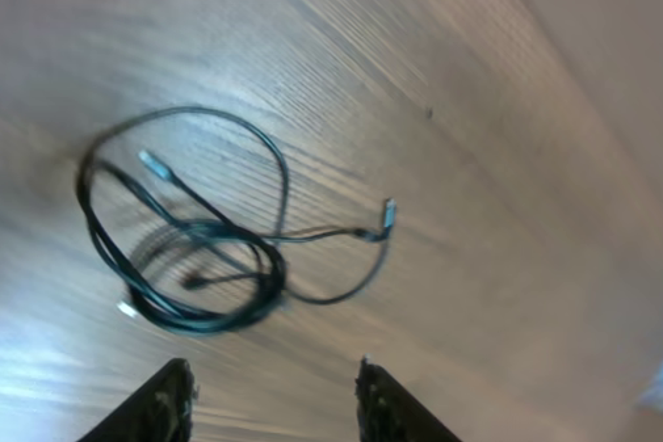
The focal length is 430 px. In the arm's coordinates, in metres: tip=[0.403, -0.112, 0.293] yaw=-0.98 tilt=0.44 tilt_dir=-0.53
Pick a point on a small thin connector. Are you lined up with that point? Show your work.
Small thin connector: pixel (151, 160)
Spot straight below the gripper: (145, 185)
Gap right in the picture: about 0.007 m
Gap up in the picture: about 0.021 m
Picture right, in the arm's axes = (cos(yaw), sin(yaw)) = (cos(-0.98), sin(-0.98)) = (0.557, -0.830)
Picture up, in the arm's axes = (-sin(yaw), cos(yaw)) = (0.830, 0.557)
Move = gap right * picture right + gap up * picture up = 0.007 * (0.557, -0.830) + 0.021 * (0.830, 0.557) = (0.021, 0.006) m
New position = tip + move = (0.403, -0.112) + (0.021, 0.006) = (0.424, -0.106) m
Length of the move = sqrt(0.021^2 + 0.006^2) = 0.022 m
Lined up (within 0.02 m)? 0.022 >= 0.02, so no
